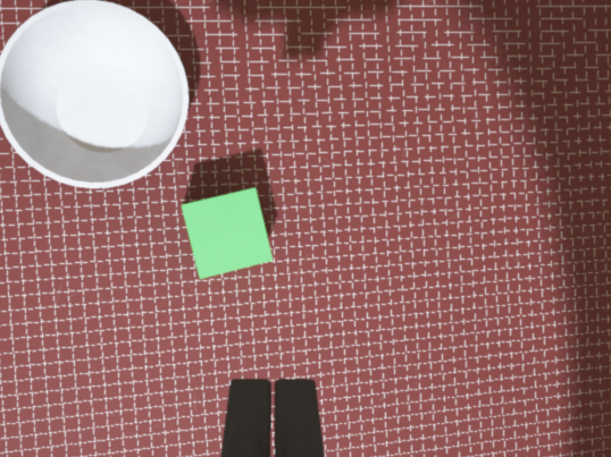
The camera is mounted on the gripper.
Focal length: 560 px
Measure how much further back the surface at (x=541, y=352) is relative to the cube near (x=226, y=233).
a) 4.5 centimetres
b) 9.4 centimetres
c) 2.2 centimetres
d) 19.5 centimetres

b)

Measure how much further back the surface at (x=508, y=223) is relative to the bowl near (x=91, y=93).
a) 12.7 centimetres
b) 6.7 centimetres
c) 24.2 centimetres
d) 45.8 centimetres

b)

Measure how much further back the surface at (x=585, y=27) is relative to the surface at (x=36, y=398).
a) 23.0 centimetres
b) 4.8 centimetres
c) 13.6 centimetres
d) 8.1 centimetres

d)

How long would a straight line from the surface at (x=173, y=209) to the bowl near (x=91, y=93) be?
a) 4.9 centimetres
b) 2.8 centimetres
c) 8.7 centimetres

c)

